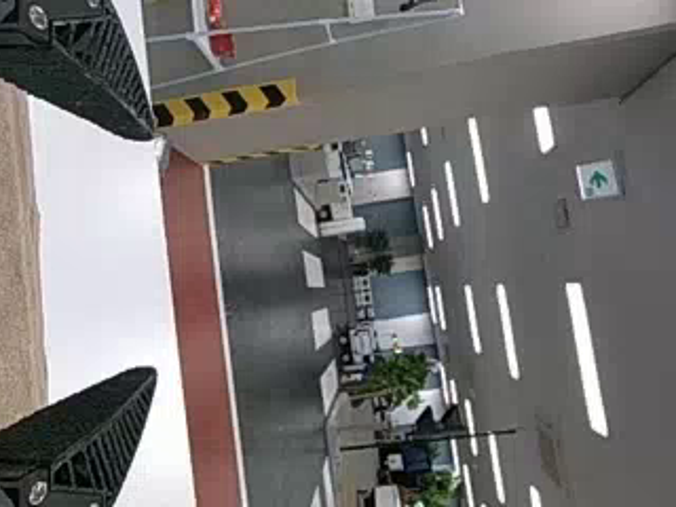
Which is closest to the camera between the spot at pixel (210,248) and the spot at pixel (554,438)? -> The spot at pixel (210,248)
The spot at pixel (144,282) is how far from the camera in feet? -> About 1.7 feet
Who is nearer to the camera, the spot at pixel (142,465) or the spot at pixel (622,148)? -> The spot at pixel (142,465)
If you measured straight from the spot at pixel (144,282) to the spot at pixel (142,465) with a ruler, what would you get in feet? -> About 0.6 feet
